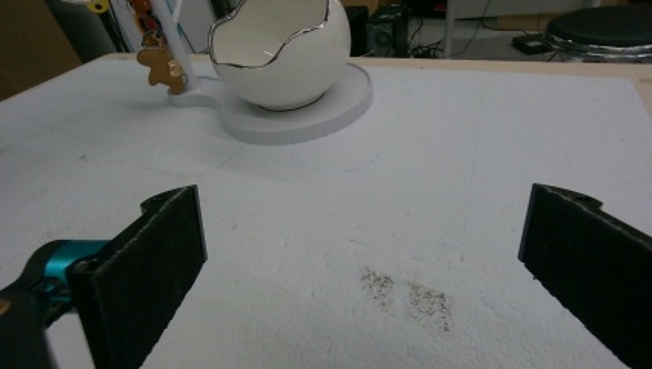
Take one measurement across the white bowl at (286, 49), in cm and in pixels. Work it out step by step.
Actual size ≈ 12.8 cm
Opposite edges: (211, 55), (348, 55)
Apparent size = 348 - 211 = 137 px
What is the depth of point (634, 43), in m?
0.79
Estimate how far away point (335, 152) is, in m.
0.29
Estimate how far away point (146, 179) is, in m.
0.30
